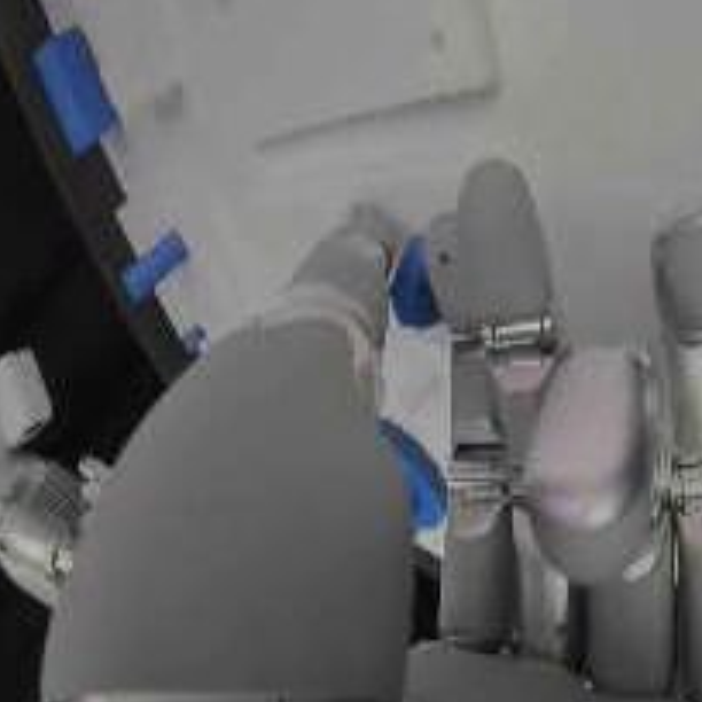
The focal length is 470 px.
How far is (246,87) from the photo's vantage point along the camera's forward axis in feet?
0.562

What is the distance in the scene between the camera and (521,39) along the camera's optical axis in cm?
10.0

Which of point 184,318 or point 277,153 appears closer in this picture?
point 277,153

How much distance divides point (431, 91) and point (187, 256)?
209 millimetres

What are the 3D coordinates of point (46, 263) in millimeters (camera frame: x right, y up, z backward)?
(-673, 157, -926)

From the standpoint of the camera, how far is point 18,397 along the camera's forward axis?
0.336m

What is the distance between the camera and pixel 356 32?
124 millimetres

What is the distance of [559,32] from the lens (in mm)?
93

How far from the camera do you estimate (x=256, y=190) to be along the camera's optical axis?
0.686 ft

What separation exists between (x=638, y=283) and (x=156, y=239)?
0.306 meters

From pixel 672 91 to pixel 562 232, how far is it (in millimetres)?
44

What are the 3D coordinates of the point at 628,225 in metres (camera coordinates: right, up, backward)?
(0.069, 0.027, -0.104)

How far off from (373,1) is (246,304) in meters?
0.180

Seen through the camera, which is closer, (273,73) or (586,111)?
(586,111)

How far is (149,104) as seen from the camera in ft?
0.802

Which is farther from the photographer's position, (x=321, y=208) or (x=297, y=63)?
(x=321, y=208)

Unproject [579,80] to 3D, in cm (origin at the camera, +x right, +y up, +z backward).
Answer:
(5.2, 5.3, -9.6)

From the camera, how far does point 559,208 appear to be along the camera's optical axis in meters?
0.116

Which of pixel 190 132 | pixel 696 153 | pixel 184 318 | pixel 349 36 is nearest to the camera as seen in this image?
pixel 696 153

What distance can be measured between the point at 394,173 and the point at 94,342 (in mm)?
1091

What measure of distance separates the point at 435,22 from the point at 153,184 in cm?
23.7

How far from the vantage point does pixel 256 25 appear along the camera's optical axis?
0.488 ft

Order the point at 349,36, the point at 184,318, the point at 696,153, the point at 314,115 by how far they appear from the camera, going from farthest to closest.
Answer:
the point at 184,318 → the point at 314,115 → the point at 349,36 → the point at 696,153
